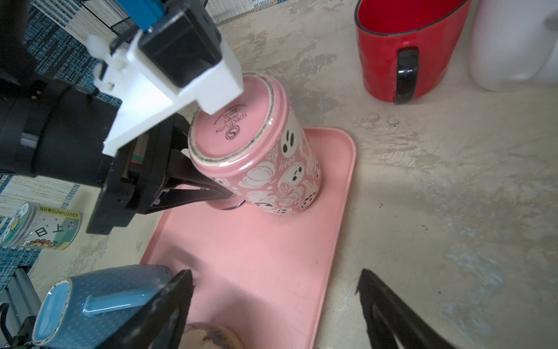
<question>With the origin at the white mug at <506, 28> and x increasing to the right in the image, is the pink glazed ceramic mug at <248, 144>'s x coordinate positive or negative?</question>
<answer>negative</answer>
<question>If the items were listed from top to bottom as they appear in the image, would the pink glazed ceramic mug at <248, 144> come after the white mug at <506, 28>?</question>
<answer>yes</answer>
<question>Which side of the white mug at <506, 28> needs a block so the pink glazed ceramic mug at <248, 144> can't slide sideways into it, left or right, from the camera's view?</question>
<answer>left</answer>
